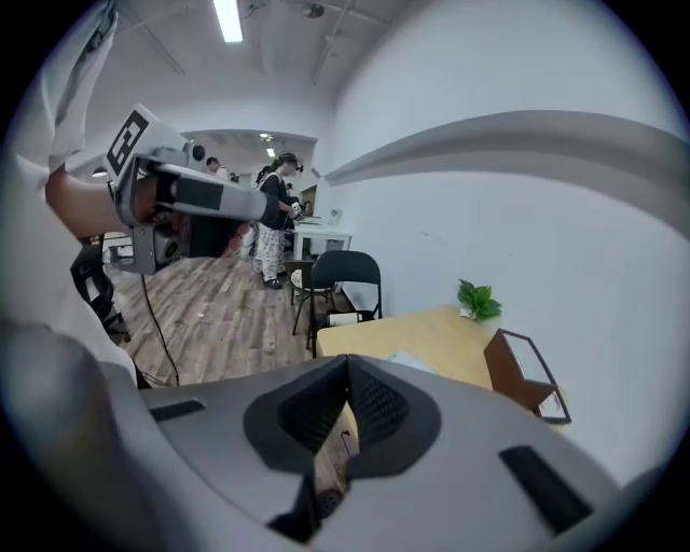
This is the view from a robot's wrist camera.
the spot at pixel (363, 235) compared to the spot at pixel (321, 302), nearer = spot at pixel (363, 235)
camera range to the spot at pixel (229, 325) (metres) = 1.23
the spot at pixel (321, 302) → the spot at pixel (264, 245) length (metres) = 1.06
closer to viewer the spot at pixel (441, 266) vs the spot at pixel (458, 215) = spot at pixel (458, 215)
